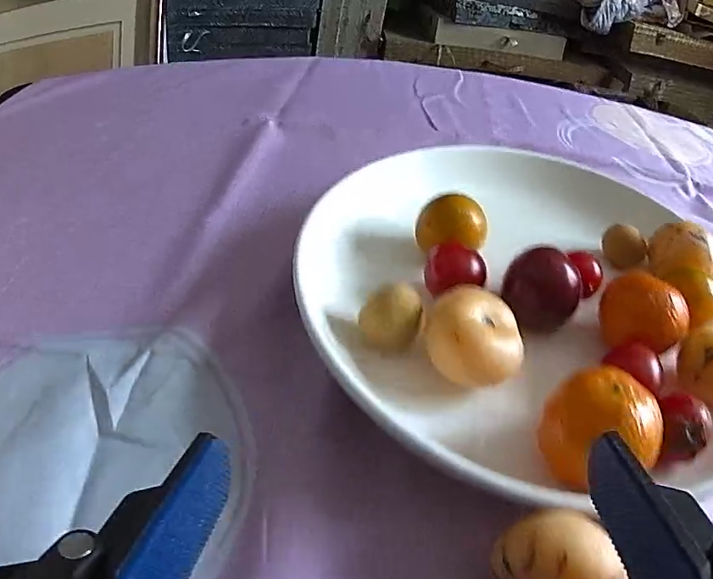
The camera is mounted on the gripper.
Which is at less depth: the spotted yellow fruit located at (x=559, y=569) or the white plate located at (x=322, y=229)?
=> In the depth comparison of the spotted yellow fruit located at (x=559, y=569) and the white plate located at (x=322, y=229), the closer one is the spotted yellow fruit.
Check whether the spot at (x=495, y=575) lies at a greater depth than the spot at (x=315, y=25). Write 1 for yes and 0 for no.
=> 0
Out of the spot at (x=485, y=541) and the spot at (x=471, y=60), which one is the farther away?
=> Between the spot at (x=485, y=541) and the spot at (x=471, y=60), the one lying at greater depth is the spot at (x=471, y=60).
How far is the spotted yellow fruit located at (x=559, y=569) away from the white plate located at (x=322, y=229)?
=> The Euclidean distance from the spotted yellow fruit located at (x=559, y=569) to the white plate located at (x=322, y=229) measures 19.1 cm.
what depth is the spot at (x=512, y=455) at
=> In this image, the depth of the spot at (x=512, y=455) is roughly 19.4 cm.
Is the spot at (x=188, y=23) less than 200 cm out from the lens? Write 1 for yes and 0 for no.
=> 1
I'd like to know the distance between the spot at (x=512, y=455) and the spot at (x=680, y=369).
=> Measured point to point, the spot at (x=512, y=455) and the spot at (x=680, y=369) are 9.7 cm apart.
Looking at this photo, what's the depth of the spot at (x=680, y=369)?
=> Along the camera's viewing axis, the spot at (x=680, y=369) is 21.0 cm out.
